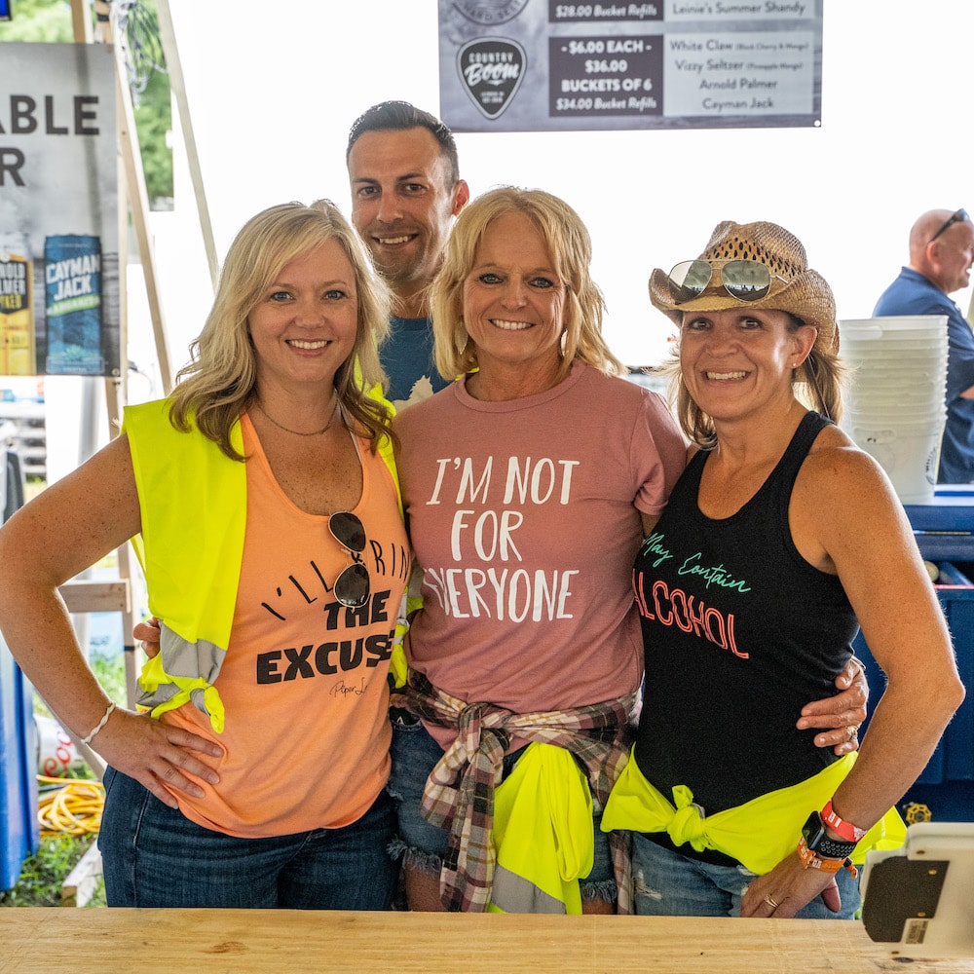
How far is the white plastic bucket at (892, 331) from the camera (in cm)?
255.1
